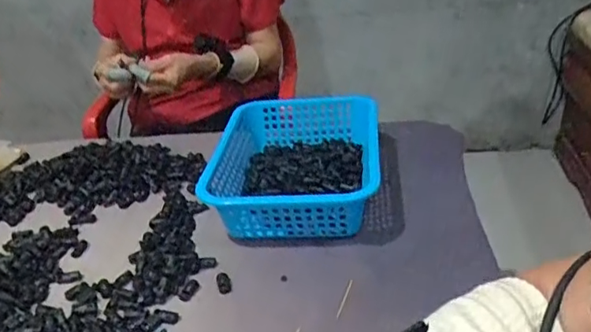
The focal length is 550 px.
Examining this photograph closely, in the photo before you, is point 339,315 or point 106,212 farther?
point 106,212

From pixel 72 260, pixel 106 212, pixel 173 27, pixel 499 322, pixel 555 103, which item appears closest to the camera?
pixel 499 322

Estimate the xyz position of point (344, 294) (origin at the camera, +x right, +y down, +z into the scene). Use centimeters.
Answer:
(5.4, 14.0, 60.4)

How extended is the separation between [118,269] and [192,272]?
0.325ft

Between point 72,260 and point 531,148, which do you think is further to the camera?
point 531,148

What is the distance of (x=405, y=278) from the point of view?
0.662 meters

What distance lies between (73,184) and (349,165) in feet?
1.391

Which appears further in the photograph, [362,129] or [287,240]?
[362,129]

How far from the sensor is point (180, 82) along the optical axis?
1011 mm

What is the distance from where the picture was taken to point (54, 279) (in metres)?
0.668

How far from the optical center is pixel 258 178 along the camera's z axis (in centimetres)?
78.7

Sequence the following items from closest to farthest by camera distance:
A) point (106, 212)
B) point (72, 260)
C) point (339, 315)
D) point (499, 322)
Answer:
1. point (499, 322)
2. point (339, 315)
3. point (72, 260)
4. point (106, 212)

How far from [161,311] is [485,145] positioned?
1397 mm

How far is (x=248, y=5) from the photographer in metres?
1.083

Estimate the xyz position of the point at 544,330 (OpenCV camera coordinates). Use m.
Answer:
(0.124, 0.082, 0.276)

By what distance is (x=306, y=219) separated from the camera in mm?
663

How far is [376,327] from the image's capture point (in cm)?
58.3

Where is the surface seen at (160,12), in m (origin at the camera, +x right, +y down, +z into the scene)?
(-0.275, -0.312, 1.128)

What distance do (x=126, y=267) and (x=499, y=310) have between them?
1.657 feet

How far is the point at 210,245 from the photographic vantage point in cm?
68.9

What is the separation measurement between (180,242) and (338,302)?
0.709 ft

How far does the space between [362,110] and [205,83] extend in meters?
0.326

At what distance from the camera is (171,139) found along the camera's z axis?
0.955 m
